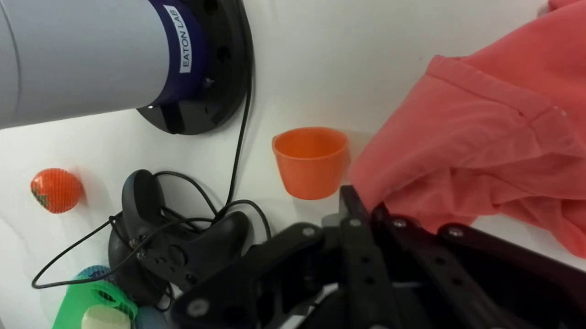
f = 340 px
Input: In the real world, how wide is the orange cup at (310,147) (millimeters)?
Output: 58 mm
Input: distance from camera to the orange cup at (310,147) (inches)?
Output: 11.0 in
